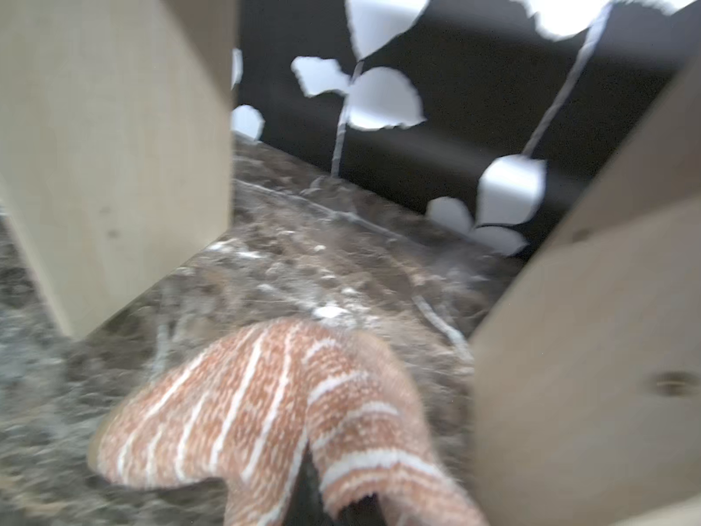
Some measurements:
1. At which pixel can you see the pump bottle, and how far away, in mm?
Not in this picture.
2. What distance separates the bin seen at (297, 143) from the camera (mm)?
Bin not visible.
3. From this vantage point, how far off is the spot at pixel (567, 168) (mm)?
364
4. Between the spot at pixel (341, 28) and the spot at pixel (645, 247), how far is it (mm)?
377
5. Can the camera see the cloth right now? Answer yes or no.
Yes.
